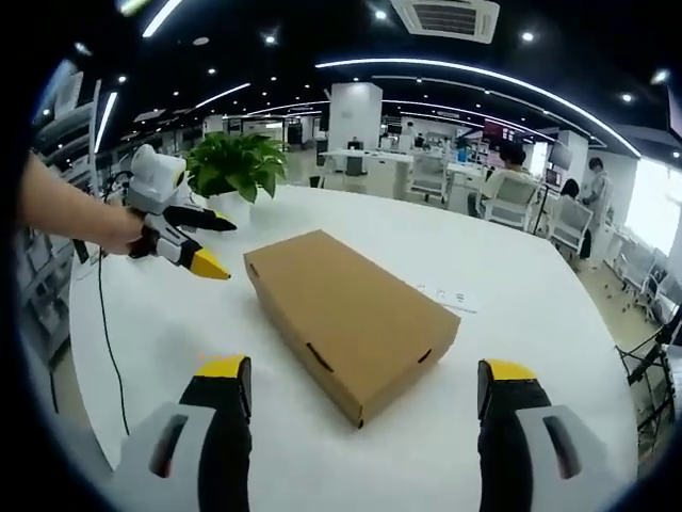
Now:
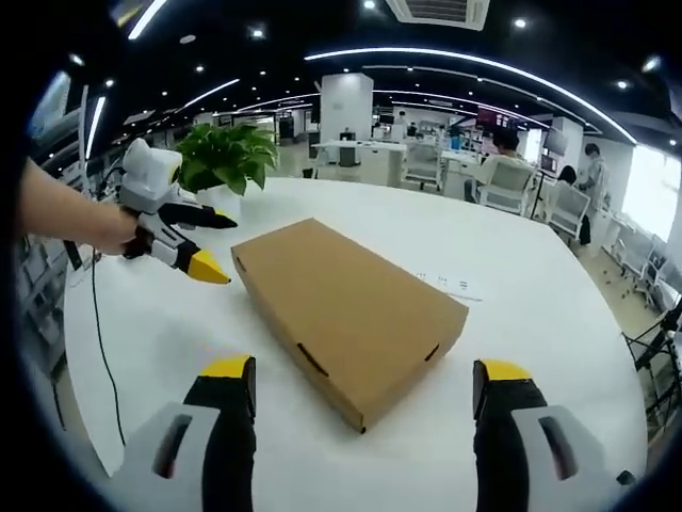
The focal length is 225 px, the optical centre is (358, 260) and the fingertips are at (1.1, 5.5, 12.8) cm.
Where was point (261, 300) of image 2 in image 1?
[273, 305]
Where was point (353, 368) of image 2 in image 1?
[355, 366]
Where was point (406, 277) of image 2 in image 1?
[404, 288]
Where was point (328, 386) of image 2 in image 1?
[332, 382]
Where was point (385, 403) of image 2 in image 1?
[381, 399]
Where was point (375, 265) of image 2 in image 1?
[377, 276]
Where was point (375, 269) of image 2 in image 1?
[377, 280]
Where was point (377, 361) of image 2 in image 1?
[376, 361]
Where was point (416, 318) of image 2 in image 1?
[411, 325]
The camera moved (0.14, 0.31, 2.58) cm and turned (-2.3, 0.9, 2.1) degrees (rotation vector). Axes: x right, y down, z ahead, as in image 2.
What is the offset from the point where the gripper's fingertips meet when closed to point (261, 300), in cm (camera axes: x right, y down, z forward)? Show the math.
Same point in image 1: (273, 305)
Lens distortion: too large to triangulate
Depth by eye ≈ 22.7 cm
Right of the camera ≈ -10.6 cm
Down from the camera ≈ 4.4 cm
From the fingertips = (right, down, depth) - fingertips = (-10.6, 4.4, 22.7) - (1.1, 5.5, 12.8) = (-11.7, -1.1, 9.9) cm
Is that point where the fingertips would close? no
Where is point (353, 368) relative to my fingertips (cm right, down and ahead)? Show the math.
Same point in image 1: (355, 366)
Lens distortion: too large to triangulate
Depth by eye ≈ 15.4 cm
Right of the camera ≈ -0.4 cm
Down from the camera ≈ 8.1 cm
From the fingertips = (right, down, depth) - fingertips = (-0.4, 8.1, 15.4) - (1.1, 5.5, 12.8) = (-1.5, 2.6, 2.6) cm
Is that point where the fingertips would close? no
